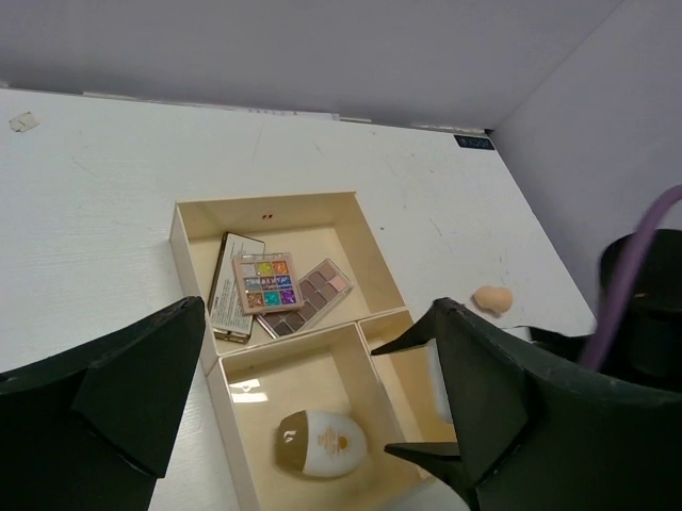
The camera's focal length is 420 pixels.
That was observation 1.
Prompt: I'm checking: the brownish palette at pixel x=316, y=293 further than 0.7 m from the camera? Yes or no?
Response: No

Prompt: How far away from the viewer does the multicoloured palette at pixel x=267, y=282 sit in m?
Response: 0.479 m

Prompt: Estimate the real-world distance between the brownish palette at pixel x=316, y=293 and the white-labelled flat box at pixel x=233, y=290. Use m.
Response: 0.105 m

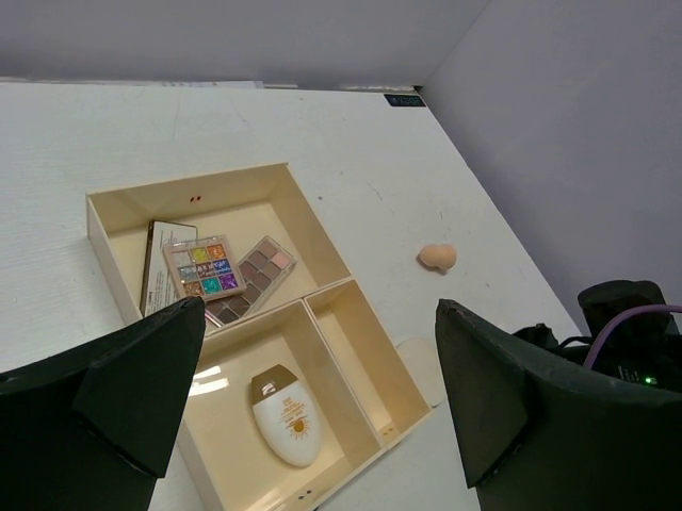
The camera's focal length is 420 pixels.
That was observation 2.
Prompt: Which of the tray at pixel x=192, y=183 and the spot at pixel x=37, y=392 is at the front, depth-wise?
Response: The spot at pixel x=37, y=392

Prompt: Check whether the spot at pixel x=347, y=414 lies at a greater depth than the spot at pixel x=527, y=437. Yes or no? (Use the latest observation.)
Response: Yes

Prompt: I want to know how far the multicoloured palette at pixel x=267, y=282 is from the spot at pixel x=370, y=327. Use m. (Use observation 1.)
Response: 0.130 m

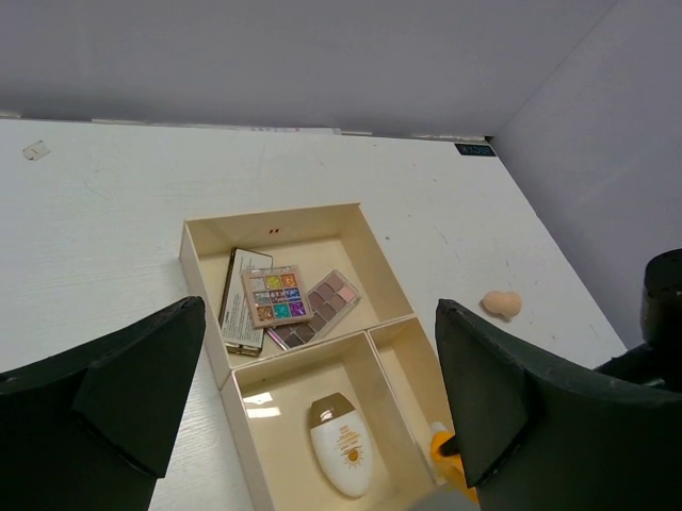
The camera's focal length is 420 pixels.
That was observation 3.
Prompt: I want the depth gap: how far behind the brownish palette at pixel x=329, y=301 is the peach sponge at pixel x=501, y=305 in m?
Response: 0.094 m

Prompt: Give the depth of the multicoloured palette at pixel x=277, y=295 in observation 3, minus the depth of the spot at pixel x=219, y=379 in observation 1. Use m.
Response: 0.118 m

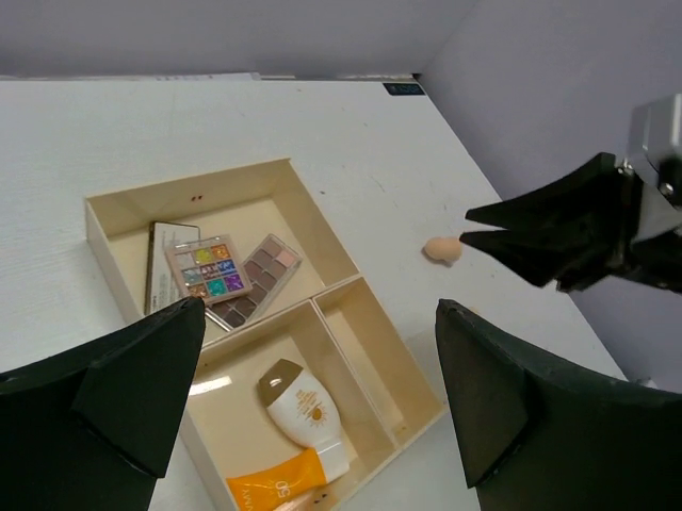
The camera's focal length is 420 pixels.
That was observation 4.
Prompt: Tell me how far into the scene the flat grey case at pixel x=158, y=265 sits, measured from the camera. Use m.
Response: 0.421 m

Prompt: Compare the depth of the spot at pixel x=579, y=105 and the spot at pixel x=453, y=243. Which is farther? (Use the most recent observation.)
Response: The spot at pixel x=579, y=105

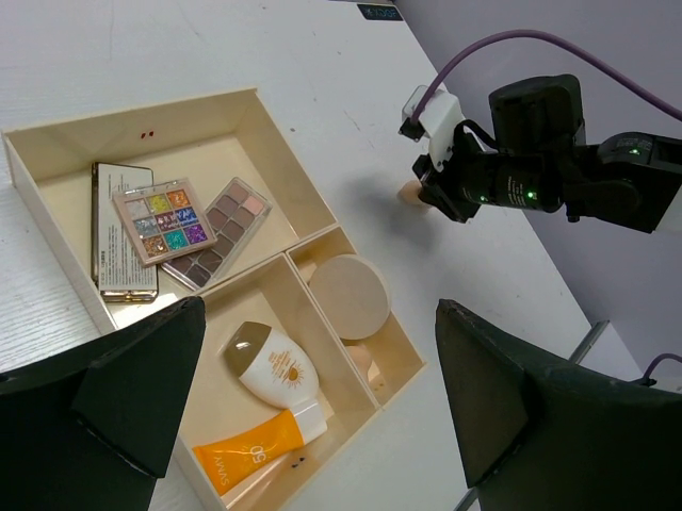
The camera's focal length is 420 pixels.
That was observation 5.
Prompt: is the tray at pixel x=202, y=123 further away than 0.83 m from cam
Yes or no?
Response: No

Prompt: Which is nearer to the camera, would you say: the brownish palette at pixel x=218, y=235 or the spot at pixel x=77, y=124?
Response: The spot at pixel x=77, y=124

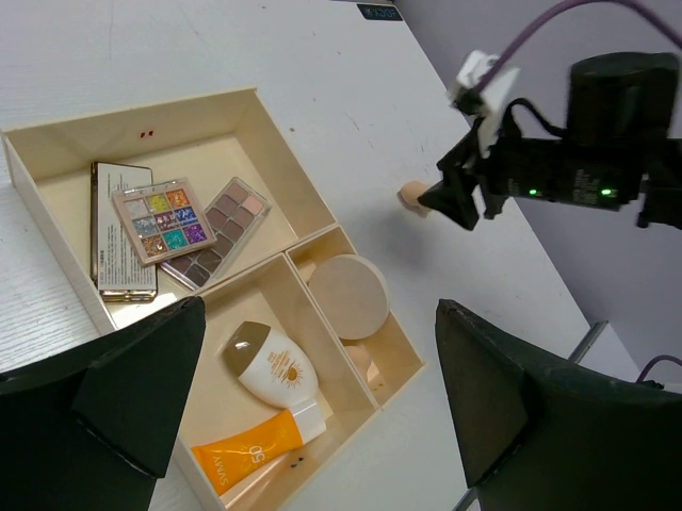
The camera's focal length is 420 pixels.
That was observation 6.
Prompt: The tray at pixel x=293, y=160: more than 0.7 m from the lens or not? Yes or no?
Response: No

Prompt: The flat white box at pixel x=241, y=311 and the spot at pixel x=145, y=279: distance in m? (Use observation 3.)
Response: 0.111 m

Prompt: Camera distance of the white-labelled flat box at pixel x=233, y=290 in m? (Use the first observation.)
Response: 0.463 m

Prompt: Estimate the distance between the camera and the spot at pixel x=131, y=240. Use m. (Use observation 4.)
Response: 0.434 m

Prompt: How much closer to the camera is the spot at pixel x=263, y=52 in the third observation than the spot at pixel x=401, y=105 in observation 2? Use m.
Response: 0.264 m

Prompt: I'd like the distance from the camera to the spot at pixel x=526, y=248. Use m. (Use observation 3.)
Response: 0.760 m

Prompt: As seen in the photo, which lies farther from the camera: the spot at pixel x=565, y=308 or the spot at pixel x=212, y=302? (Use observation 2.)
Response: The spot at pixel x=565, y=308

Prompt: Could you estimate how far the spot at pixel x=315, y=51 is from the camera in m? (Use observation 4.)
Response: 0.699 m

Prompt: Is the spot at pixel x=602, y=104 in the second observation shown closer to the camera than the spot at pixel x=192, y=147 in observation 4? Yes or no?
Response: No

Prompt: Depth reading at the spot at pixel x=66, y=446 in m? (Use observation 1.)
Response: 0.075 m

